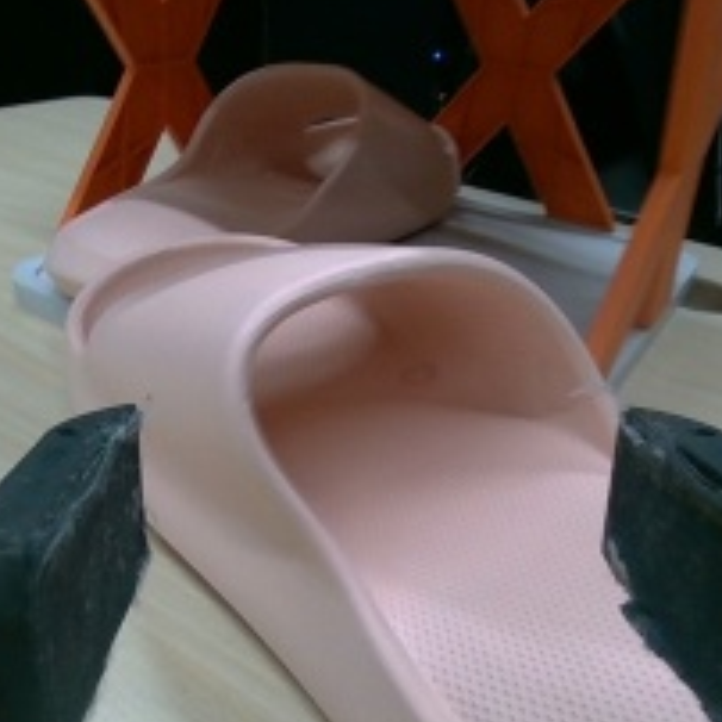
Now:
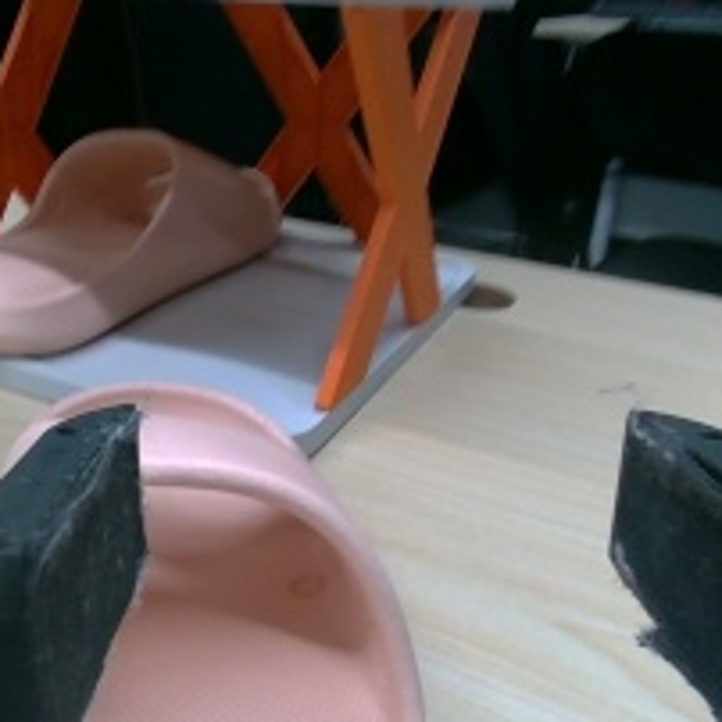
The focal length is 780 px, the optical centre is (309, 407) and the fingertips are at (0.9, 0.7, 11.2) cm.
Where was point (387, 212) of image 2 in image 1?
[666, 189]
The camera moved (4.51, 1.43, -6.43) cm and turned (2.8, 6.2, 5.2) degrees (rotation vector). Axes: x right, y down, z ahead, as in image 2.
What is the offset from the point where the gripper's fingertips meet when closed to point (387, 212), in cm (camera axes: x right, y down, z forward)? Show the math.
Same point in image 1: (666, 189)
Lens distortion: small
With the camera's turn undone = (666, 189) rotated by (-2.8, -6.2, -5.2) degrees = (547, 211)
Disparity in x = 547 - 387 = 160 px
Pixels from centre = 547 - 309 = 238 px
Depth = (focal length * move right - pixels from centre * move ahead) / disparity = (780 * 4.51 - 238 * (-6.43)) / 160 = (3517.8 - (-1530.34)) / 160 = 5048.14 / 160 = 31.6 cm
Right of the camera = (x - centre x) * depth / focal length = (387 - 309) * 31.6 / 780 = 3.2 cm
Down from the camera = (y - centre y) * depth / focal length = (212 - 407) * 31.6 / 780 = -7.9 cm
From the fingertips = (right, down, depth) - fingertips = (3.2, -7.9, 31.6) - (0.9, 0.7, 11.2) = (2.3, -8.6, 20.4) cm
Between the fingers? no
